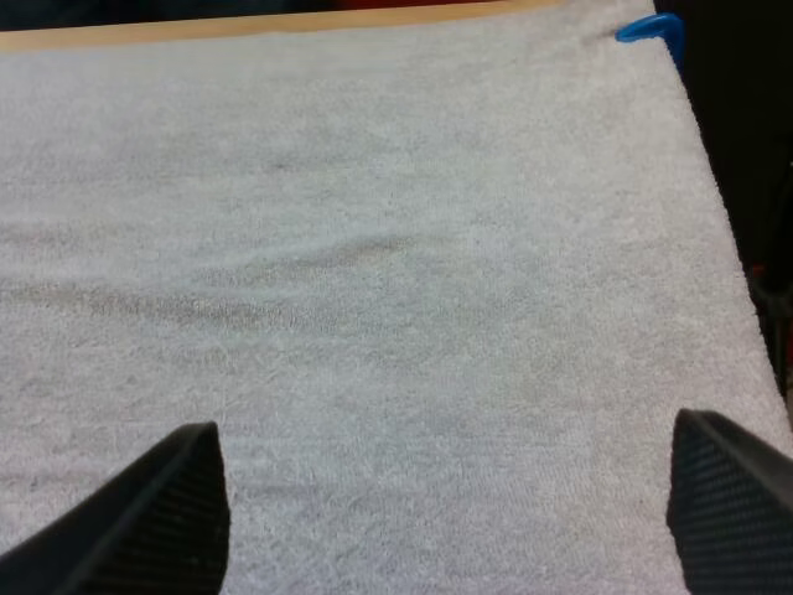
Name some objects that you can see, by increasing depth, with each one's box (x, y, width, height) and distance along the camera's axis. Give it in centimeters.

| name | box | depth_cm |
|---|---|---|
| white towel | [0, 0, 791, 595] | 42.7 |
| blue plastic clamp | [615, 12, 70, 60] | 59.2 |

